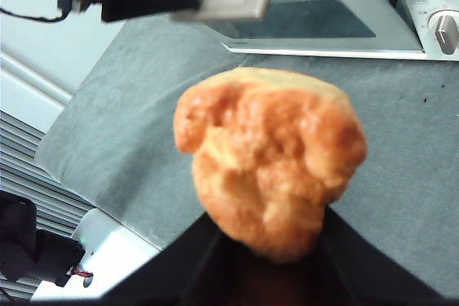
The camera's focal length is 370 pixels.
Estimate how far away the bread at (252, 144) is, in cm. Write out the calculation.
Physical span: about 4.4 cm
Edge pixels: (179, 101), (340, 195)
Apparent span = sqrt((340 - 179)^2 + (195 - 101)^2) = 186 px
Distance from the camera = focal length * physical span / apparent span = 370 * 4.4 / 186 = 8.8 cm
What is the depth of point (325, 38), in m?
0.429
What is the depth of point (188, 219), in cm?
46.8
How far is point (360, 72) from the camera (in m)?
0.443
